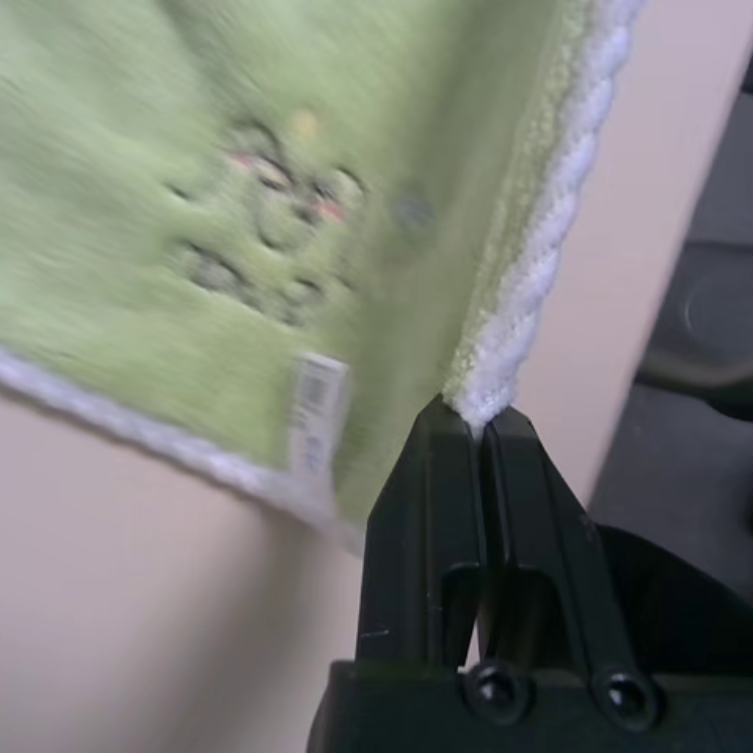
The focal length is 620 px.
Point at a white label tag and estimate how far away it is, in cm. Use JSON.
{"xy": [322, 399], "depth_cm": 17.5}
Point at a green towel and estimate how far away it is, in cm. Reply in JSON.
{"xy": [228, 228], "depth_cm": 16.6}
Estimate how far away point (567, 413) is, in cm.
19.2
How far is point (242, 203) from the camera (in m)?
0.167
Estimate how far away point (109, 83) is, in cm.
15.4
